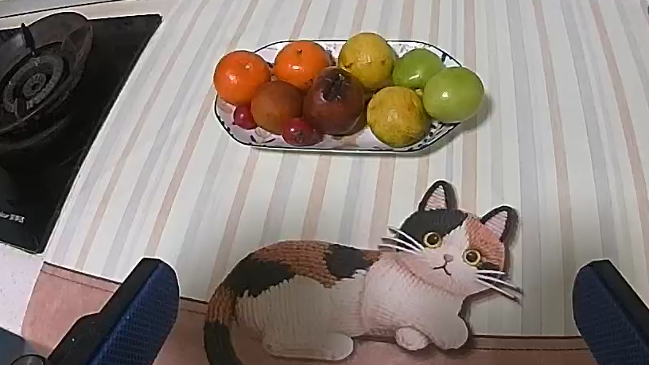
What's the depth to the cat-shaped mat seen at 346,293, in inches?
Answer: 16.2
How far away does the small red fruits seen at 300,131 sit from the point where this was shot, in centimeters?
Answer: 47.5
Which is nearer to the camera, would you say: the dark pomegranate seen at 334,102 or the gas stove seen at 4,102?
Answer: dark pomegranate
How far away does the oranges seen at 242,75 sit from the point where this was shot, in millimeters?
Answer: 509
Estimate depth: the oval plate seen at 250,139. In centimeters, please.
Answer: 50.5
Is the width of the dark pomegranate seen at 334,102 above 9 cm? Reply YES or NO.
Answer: NO
